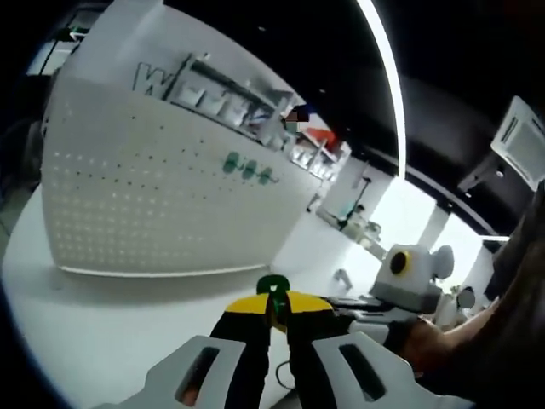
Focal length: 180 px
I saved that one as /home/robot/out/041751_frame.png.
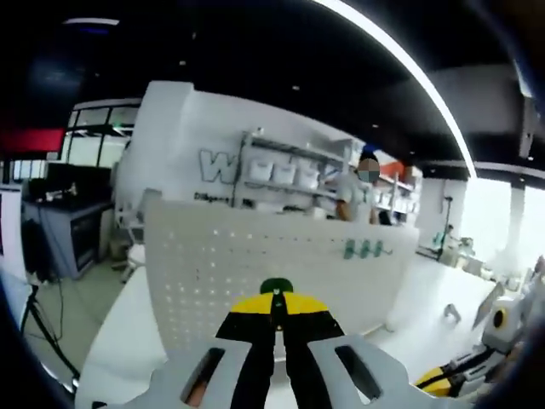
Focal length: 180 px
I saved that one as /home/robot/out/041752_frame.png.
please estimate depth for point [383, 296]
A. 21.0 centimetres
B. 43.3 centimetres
B.
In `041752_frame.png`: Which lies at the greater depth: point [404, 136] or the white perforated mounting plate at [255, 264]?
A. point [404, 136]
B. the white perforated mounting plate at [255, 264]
A.
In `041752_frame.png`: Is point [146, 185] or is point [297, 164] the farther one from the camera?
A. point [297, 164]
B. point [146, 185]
A.
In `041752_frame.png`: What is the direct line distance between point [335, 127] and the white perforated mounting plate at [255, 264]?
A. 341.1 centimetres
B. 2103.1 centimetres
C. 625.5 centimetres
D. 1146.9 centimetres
A.
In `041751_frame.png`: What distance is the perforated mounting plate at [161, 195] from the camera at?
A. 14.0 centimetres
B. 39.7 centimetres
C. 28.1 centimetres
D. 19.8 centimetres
C.
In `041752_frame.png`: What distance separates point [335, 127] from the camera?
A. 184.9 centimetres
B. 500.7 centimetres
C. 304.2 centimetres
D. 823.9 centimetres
C.
